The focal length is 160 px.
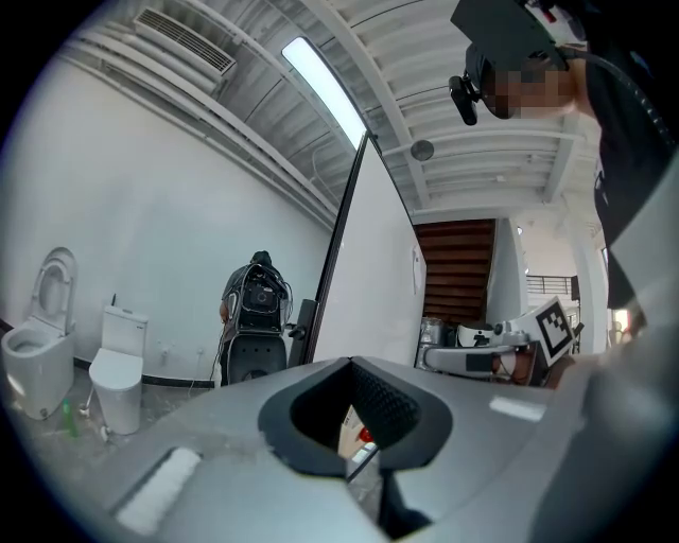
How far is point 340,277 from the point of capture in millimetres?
329

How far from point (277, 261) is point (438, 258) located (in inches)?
97.65

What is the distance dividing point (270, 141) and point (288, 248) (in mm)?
1404

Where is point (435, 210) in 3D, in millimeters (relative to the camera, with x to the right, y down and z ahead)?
(1170, -802, 1791)

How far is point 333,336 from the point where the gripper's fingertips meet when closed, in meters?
0.221

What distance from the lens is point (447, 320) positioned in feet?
9.532

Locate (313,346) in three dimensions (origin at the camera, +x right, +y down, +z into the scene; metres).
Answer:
(-0.053, 0.131, 0.270)

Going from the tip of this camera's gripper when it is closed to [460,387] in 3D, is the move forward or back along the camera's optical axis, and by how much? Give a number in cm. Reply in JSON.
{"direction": "back", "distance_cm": 5.0}

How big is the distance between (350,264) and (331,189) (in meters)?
2.172

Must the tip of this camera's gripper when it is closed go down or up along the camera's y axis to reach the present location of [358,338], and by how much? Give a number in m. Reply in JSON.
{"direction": "down", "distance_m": 0.115}

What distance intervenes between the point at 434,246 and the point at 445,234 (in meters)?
0.249

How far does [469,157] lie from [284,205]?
2320 millimetres

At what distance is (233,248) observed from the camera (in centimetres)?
155.2

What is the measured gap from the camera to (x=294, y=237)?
2.208 metres

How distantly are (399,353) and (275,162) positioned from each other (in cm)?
206.3

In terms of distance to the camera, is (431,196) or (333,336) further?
(431,196)

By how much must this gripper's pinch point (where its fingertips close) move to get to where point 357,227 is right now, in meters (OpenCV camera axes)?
(0.025, -0.165, 0.267)

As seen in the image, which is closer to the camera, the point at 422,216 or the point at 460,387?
the point at 460,387

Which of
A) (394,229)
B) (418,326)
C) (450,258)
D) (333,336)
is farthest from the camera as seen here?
(450,258)

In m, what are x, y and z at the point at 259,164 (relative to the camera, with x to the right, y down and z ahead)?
(-0.996, -1.296, 1.561)

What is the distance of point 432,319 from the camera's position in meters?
2.357

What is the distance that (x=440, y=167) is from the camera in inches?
56.57

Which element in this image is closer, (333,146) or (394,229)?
(394,229)

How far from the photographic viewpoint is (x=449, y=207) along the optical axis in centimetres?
176.9

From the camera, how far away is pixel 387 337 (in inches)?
22.49

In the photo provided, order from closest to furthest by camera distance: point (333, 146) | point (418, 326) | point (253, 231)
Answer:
point (418, 326) → point (333, 146) → point (253, 231)

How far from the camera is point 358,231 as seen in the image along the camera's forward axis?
0.382m
